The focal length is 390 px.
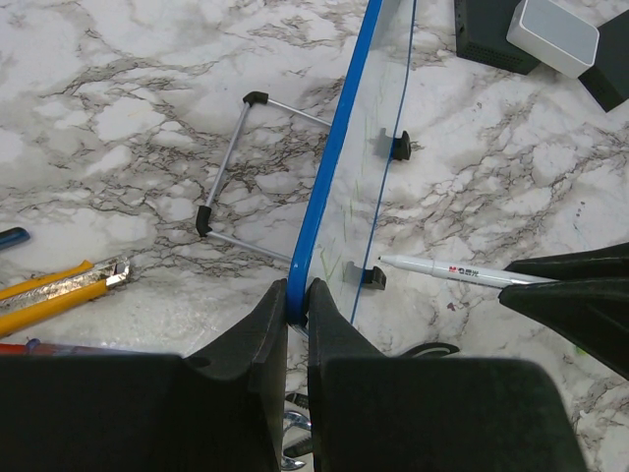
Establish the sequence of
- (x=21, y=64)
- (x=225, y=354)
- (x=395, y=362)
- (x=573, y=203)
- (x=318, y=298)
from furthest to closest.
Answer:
1. (x=573, y=203)
2. (x=21, y=64)
3. (x=318, y=298)
4. (x=225, y=354)
5. (x=395, y=362)

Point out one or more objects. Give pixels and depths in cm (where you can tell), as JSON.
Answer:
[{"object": "yellow knife", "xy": [59, 290], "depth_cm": 28.5}, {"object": "wire stand", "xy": [225, 162]}]

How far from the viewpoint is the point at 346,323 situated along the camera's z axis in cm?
10.1

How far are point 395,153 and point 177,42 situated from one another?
243 millimetres

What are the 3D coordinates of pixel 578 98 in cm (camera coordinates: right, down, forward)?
(33.9, -18.4, 49.5)

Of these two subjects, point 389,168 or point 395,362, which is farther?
point 389,168

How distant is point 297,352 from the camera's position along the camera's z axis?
0.323 m

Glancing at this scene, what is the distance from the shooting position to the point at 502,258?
39.8 centimetres

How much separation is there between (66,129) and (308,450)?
0.335 m

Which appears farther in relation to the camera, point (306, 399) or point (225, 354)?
point (225, 354)

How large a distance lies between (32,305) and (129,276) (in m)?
0.067

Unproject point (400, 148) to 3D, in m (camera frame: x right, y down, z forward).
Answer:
(0.083, -0.092, 0.385)

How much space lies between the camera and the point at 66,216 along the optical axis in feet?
1.015

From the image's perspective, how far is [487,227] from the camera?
404 mm

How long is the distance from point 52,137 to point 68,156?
22 millimetres

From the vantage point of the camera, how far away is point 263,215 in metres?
0.349

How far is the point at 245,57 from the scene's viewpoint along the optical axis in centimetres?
39.1

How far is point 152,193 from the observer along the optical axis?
0.331 meters
